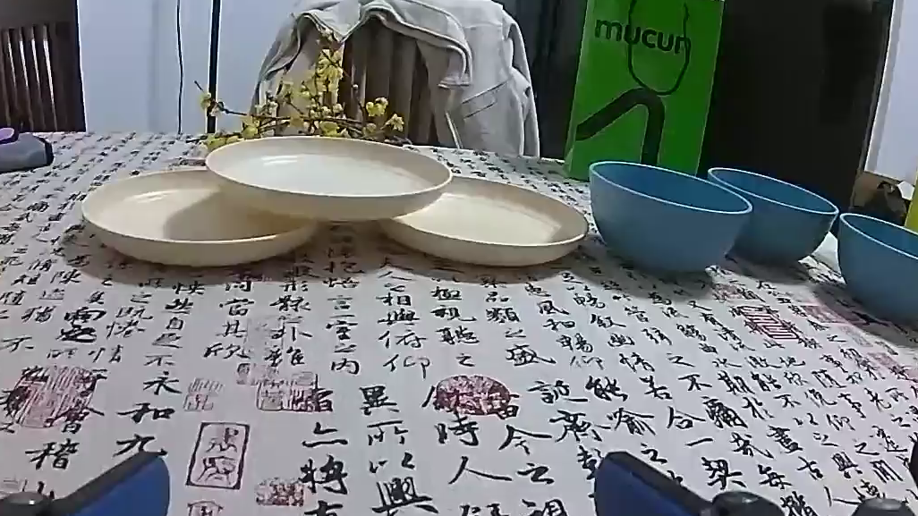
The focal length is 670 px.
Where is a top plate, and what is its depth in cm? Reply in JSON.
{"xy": [327, 172], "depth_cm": 59.9}
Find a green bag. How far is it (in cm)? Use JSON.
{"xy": [650, 38], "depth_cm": 75.7}
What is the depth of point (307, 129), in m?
0.775
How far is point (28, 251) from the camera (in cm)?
46.8
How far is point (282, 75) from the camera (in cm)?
142.0
